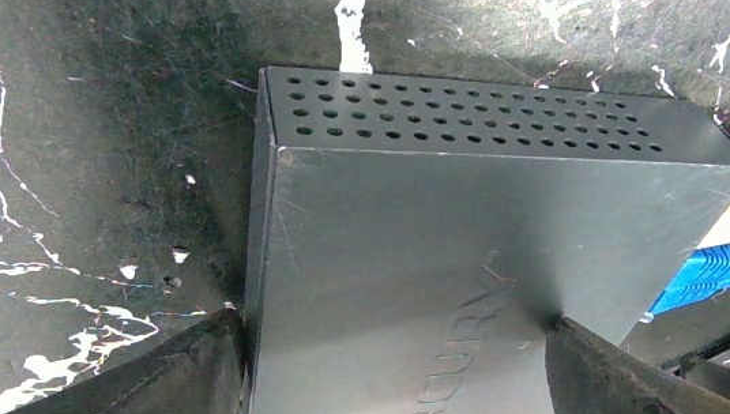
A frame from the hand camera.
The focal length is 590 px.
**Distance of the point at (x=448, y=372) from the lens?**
14.7 cm, roughly.

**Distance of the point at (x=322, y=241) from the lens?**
10.7 cm, roughly.

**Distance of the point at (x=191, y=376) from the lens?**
11.1 cm, roughly.

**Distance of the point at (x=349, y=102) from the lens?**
10.4 cm, roughly.

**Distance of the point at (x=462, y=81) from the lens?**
11.7 cm, roughly.

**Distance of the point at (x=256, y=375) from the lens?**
13.1 cm, roughly.

